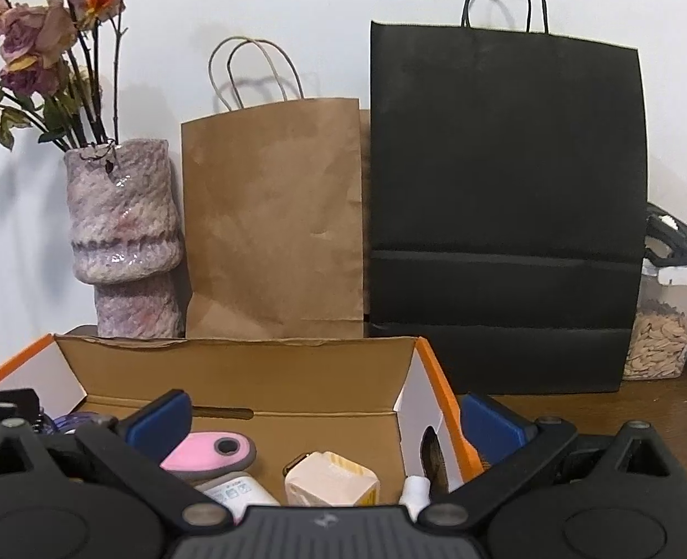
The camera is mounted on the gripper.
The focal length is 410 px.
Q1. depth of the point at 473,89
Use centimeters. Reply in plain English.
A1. The point at 473,89 has a depth from the camera of 30.2 cm.

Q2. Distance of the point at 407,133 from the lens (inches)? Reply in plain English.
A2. The point at 407,133 is at a depth of 12.6 in.

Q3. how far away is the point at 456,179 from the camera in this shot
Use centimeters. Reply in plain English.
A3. The point at 456,179 sits 32.1 cm from the camera.

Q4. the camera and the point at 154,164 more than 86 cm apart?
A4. No.

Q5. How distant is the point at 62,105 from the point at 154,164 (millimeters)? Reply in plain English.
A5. From the point at 154,164 to the point at 62,105 it is 129 mm.

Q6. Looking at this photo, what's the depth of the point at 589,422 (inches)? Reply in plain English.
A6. The estimated depth of the point at 589,422 from the camera is 11.4 in.

